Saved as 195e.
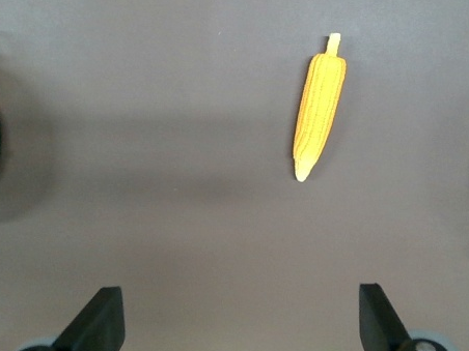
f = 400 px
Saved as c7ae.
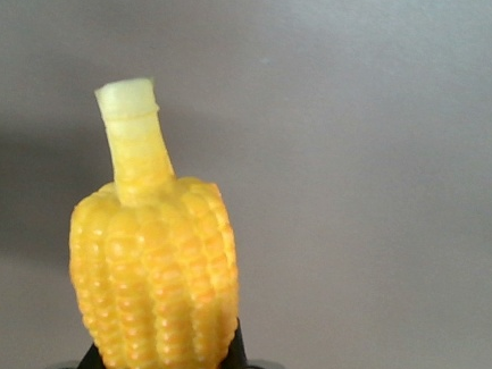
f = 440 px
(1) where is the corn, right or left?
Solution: left
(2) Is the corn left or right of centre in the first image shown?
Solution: right
